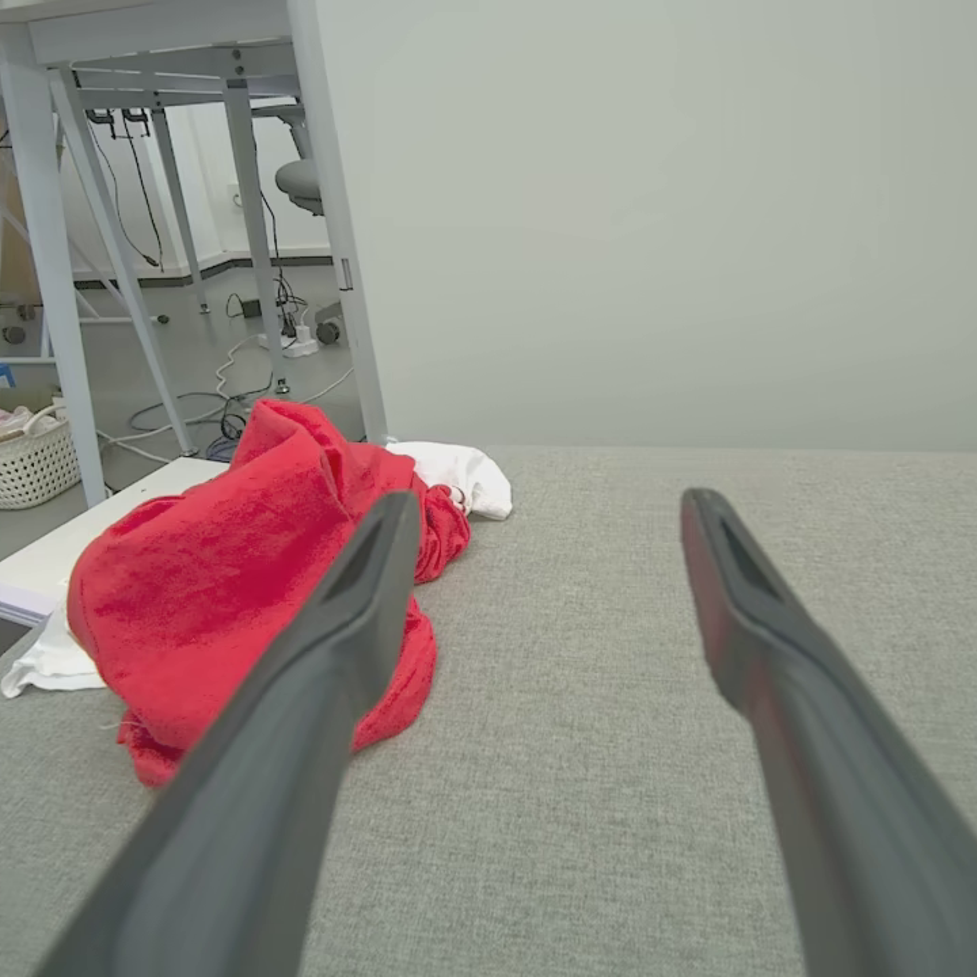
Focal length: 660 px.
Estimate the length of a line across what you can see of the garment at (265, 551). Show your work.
Actual size ≈ 17.2 cm
Edge pixels: (102, 676), (394, 454)
Apparent size = √((394 − 102)² + (676 − 454)²) = 367 px
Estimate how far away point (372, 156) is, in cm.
65.8
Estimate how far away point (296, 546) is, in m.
0.264
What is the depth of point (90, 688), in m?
0.308
